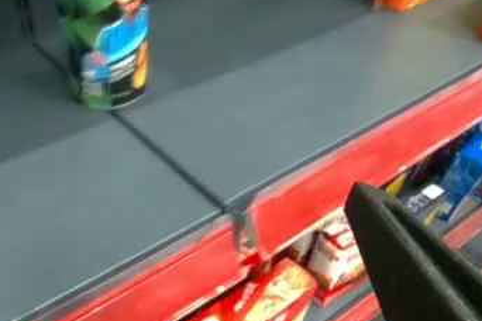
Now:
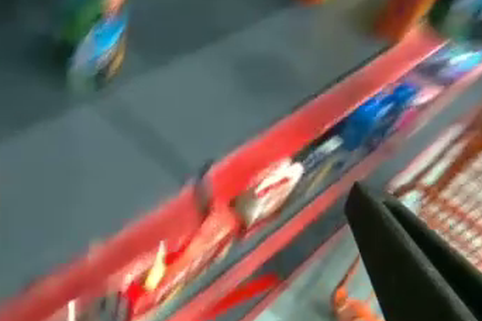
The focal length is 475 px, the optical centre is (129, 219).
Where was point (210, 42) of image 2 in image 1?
[260, 58]
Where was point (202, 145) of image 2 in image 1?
[235, 172]
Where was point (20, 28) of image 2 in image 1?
[38, 54]
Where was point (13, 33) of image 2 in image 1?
[29, 58]
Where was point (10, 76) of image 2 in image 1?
[14, 100]
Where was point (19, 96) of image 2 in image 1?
[18, 120]
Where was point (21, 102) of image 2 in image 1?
[19, 126]
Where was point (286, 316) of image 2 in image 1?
out of view
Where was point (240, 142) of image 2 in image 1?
[289, 168]
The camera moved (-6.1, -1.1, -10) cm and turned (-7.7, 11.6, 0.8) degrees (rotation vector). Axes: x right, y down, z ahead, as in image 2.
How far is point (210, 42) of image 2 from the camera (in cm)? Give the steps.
Same point in image 1: (260, 58)
Lens distortion: small
Corrected for the turn = (260, 58) rotated by (7.7, -11.6, -0.8) degrees = (162, -11)
Parallax in y = -11 − 42 = -53 px
Pixels from centre = -11 − 219 = -230 px
Depth = (focal length × move down − pixels from centre × move ahead) / parallax = (475 × (-1.1) − (-230) × (-10)) / (-53) = (-522.5 − 2300) / (-53) = -2822.5 / (-53) = 53.3 cm
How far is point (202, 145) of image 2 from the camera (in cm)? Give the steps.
Same point in image 1: (235, 172)
Lens distortion: small
Corrected for the turn = (235, 172) rotated by (7.7, -11.6, -0.8) degrees = (137, 107)
Parallax in x = 137 − 202 = -65 px
Pixels from centre = 137 − 129 = 8 px
Depth = (focal length × move right − pixels from centre × move ahead) / parallax = (475 × (-6.1) − 8 × (-10)) / (-65) = (-2897.5 − (-80)) / (-65) = -2817.5 / (-65) = 43.3 cm
